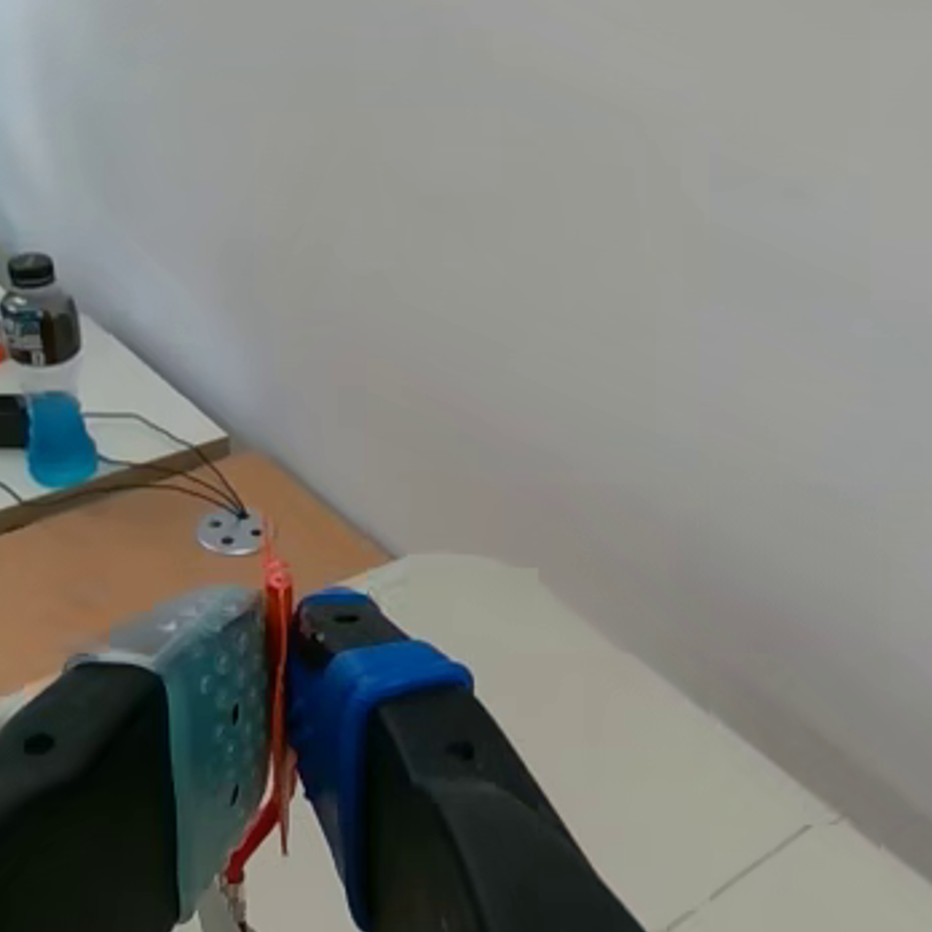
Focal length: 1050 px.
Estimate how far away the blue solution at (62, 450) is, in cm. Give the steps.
True span ≈ 9.3 cm
Endpoints: (62, 392), (62, 486)
Span in the image = 486 − 392 = 94 px
Depth = focal length × true span ÷ span in the image = 1050 × 9.3 ÷ 94 = 103.9 cm
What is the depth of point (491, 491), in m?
0.85
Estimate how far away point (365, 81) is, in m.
0.79
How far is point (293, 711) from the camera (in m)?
0.13
